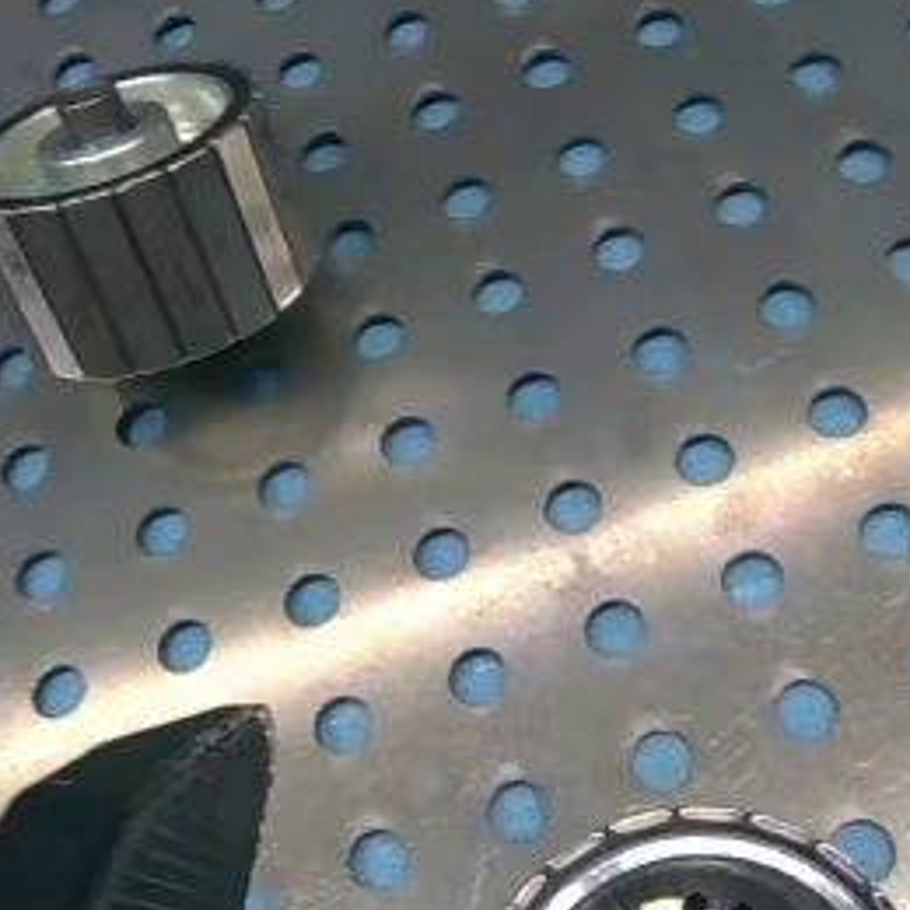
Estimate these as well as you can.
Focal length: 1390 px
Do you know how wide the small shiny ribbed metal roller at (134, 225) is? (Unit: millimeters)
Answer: 39mm
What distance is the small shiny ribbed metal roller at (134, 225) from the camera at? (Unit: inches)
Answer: 7.2in
